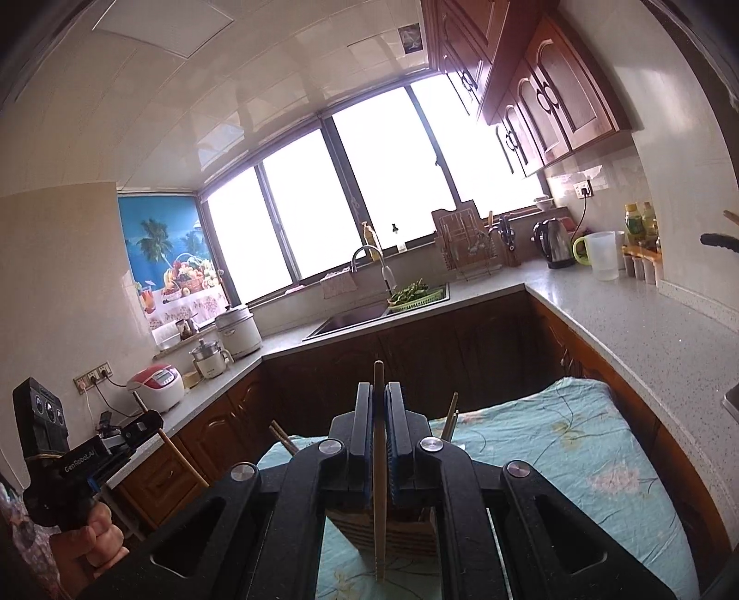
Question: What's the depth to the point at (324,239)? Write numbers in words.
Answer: six feet

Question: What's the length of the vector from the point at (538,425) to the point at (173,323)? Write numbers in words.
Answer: six feet

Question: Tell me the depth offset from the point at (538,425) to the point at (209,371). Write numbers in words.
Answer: three feet

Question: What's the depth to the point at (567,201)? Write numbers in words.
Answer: four feet

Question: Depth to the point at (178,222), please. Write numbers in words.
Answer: six feet

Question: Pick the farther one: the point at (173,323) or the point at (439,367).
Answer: the point at (173,323)

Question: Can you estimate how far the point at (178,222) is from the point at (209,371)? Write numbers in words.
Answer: four feet

